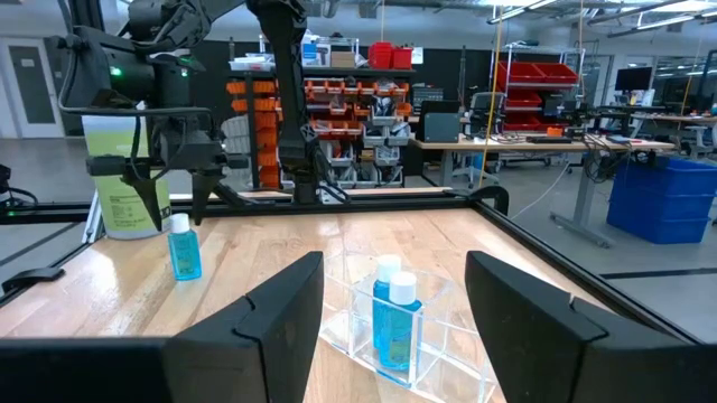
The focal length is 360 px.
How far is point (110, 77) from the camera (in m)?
0.356
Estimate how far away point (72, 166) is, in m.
4.020
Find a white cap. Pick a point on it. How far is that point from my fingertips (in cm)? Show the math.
Where the fingertips would meet: pixel (395, 265), depth ≈ 10.9 cm
White cap: pixel (401, 290), depth ≈ 30.2 cm
Ahead = object depth - fingertip depth = 30.2 - 10.9 = 19.3 cm
Right of the fingertips ≈ 2.3 cm
Down from the fingertips ≈ 5.4 cm
Distance = sqrt(ahead^2 + right^2 + down^2) = sqrt(19.3^2 + 2.3^2 + 5.4^2) = 20.2 cm
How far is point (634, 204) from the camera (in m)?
2.883
